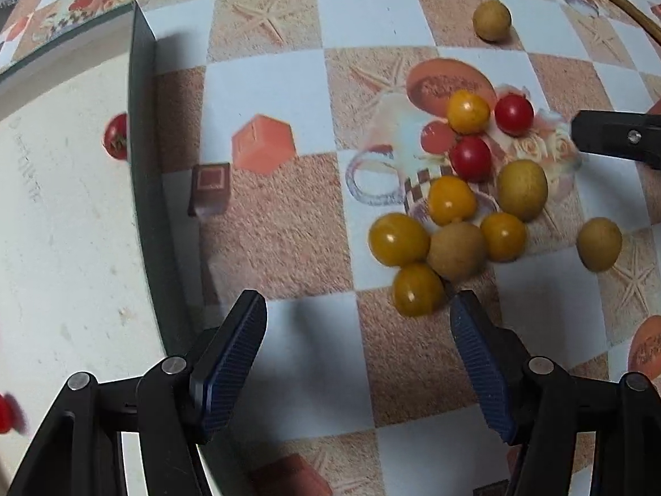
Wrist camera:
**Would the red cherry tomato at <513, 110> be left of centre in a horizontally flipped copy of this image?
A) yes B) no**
A) yes

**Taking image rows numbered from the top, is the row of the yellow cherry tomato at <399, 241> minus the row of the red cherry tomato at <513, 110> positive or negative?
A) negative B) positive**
B) positive

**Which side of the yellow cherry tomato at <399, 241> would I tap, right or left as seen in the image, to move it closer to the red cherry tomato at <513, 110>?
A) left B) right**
A) left

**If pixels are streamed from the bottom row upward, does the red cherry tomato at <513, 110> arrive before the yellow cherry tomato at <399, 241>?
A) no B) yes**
A) no

